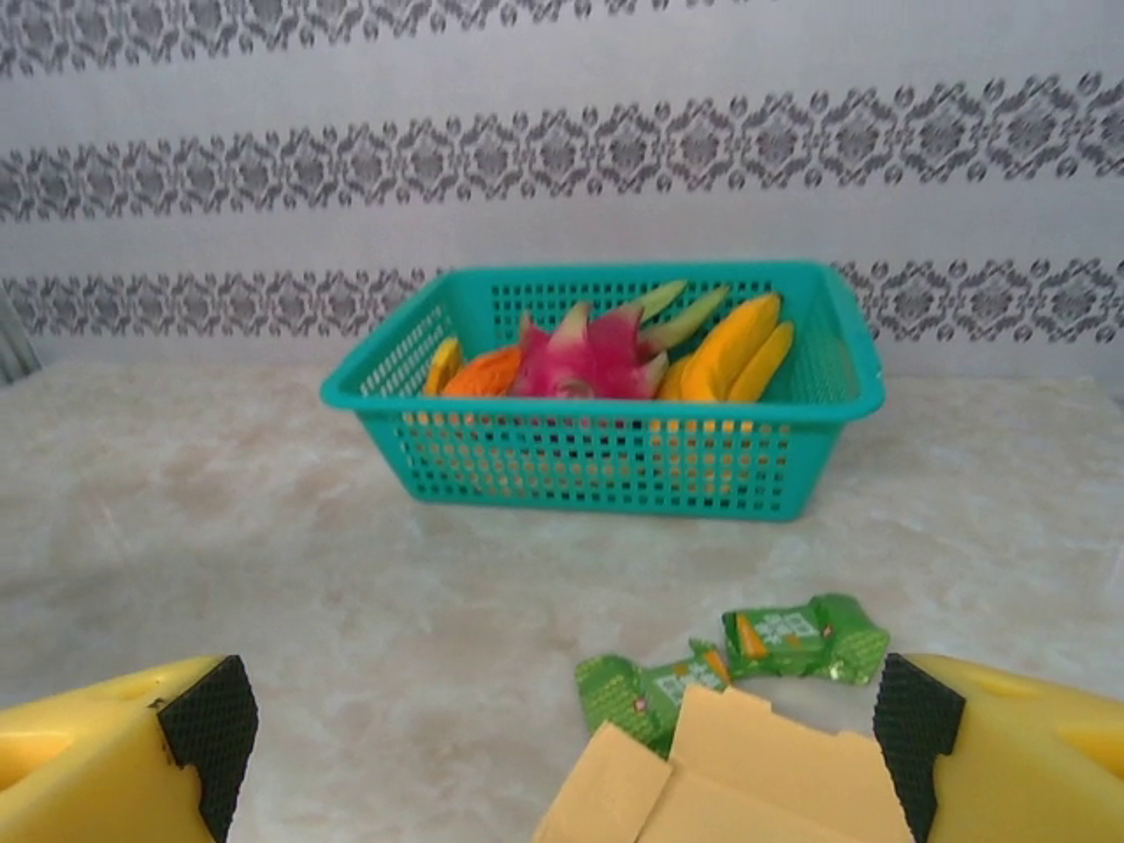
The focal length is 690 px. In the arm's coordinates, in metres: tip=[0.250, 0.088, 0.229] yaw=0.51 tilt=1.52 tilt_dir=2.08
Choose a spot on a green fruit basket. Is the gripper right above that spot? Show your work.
Green fruit basket: at (598, 468)
Where the gripper would land: below the picture
Gap right in the picture: about 0.009 m
Gap up in the picture: about 0.313 m
Picture right, in the arm's axes = (cos(yaw), sin(yaw)) = (cos(0.51), sin(0.51)) = (0.873, 0.488)
Picture up, in the arm's axes = (-sin(yaw), cos(yaw)) = (-0.488, 0.873)
Move = gap right * picture right + gap up * picture up = 0.009 * (0.873, 0.488) + 0.313 * (-0.488, 0.873) = (-0.145, 0.278) m
Goal = tip + move = (0.250, 0.088) + (-0.145, 0.278) = (0.105, 0.366) m
Distance to move = sqrt((-0.145)^2 + 0.278^2) = 0.314 m
Lined up (within 0.02 m)? 0.314 >= 0.02, so no
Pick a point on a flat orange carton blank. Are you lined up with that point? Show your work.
Flat orange carton blank: at (703, 784)
Where the gripper would land: below the picture
Gap right in the picture: about 0.040 m
Gap up in the picture: about 0.112 m
Picture right, in the arm's axes = (cos(yaw), sin(yaw)) = (cos(0.51), sin(0.51)) = (0.873, 0.488)
Picture up, in the arm's axes = (-sin(yaw), cos(yaw)) = (-0.488, 0.873)
Move = gap right * picture right + gap up * picture up = 0.040 * (0.873, 0.488) + 0.112 * (-0.488, 0.873) = (-0.020, 0.117) m
Goal = tip + move = (0.250, 0.088) + (-0.020, 0.117) = (0.230, 0.205) m
Distance to move = sqrt((-0.020)^2 + 0.117^2) = 0.119 m
Lined up (within 0.02 m)? 0.119 >= 0.02, so no
